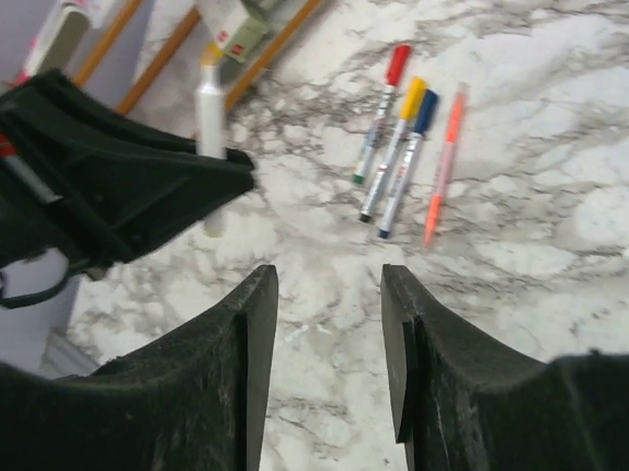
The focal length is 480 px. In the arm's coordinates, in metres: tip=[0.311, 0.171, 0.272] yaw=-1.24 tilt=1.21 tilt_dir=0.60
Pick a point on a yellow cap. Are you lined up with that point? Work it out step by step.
Yellow cap: pixel (419, 85)
Going straight down, the gripper lands at: (535, 306)
Offset right in the image ≈ -0.081 m
Offset up in the image ≈ 0.204 m
Image right, in the arm's axes = (cos(yaw), sin(yaw)) = (cos(-1.24), sin(-1.24)) = (0.325, -0.946)
Image up, in the arm's axes = (-sin(yaw), cos(yaw)) = (0.946, 0.325)
Move = offset right × image right + offset up × image up = -0.081 × (0.325, -0.946) + 0.204 × (0.946, 0.325) = (0.167, 0.143) m
Goal = tip + move = (0.311, 0.171) + (0.167, 0.143) = (0.478, 0.314) m
Distance to move = √(0.167² + 0.143²) = 0.220 m
Lined up (within 0.02 m)? 0.220 ≥ 0.02, so no
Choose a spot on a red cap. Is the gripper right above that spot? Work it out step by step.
Red cap: pixel (402, 52)
Going straight down, the gripper lands at: (535, 306)
Offset right in the image ≈ -0.096 m
Offset up in the image ≈ 0.244 m
Image right, in the arm's axes = (cos(yaw), sin(yaw)) = (cos(-1.24), sin(-1.24)) = (0.325, -0.946)
Image up, in the arm's axes = (-sin(yaw), cos(yaw)) = (0.946, 0.325)
Move = offset right × image right + offset up × image up = -0.096 × (0.325, -0.946) + 0.244 × (0.946, 0.325) = (0.200, 0.170) m
Goal = tip + move = (0.311, 0.171) + (0.200, 0.170) = (0.511, 0.341) m
Distance to move = √(0.200² + 0.170²) = 0.262 m
Lined up (within 0.02 m)? 0.262 ≥ 0.02, so no
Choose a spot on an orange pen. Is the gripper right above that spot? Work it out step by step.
Orange pen: pixel (444, 170)
Going straight down, the gripper lands at: (535, 306)
Offset right in the image ≈ -0.063 m
Offset up in the image ≈ 0.119 m
Image right, in the arm's axes = (cos(yaw), sin(yaw)) = (cos(-1.24), sin(-1.24)) = (0.325, -0.946)
Image up, in the arm's axes = (-sin(yaw), cos(yaw)) = (0.946, 0.325)
Move = offset right × image right + offset up × image up = -0.063 × (0.325, -0.946) + 0.119 × (0.946, 0.325) = (0.092, 0.098) m
Goal = tip + move = (0.311, 0.171) + (0.092, 0.098) = (0.403, 0.269) m
Distance to move = √(0.092² + 0.098²) = 0.134 m
Lined up (within 0.02 m)? 0.134 ≥ 0.02, so no
